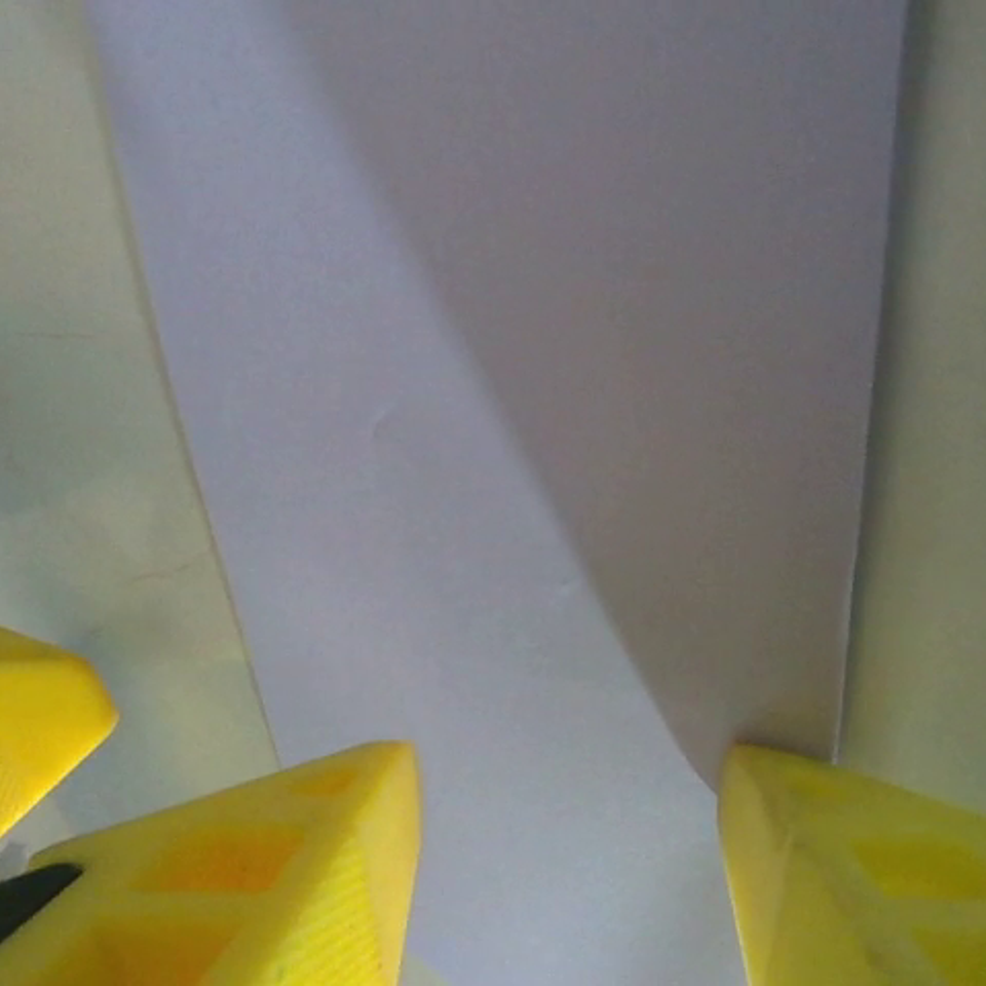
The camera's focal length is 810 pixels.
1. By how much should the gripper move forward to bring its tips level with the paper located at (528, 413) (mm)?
13mm.
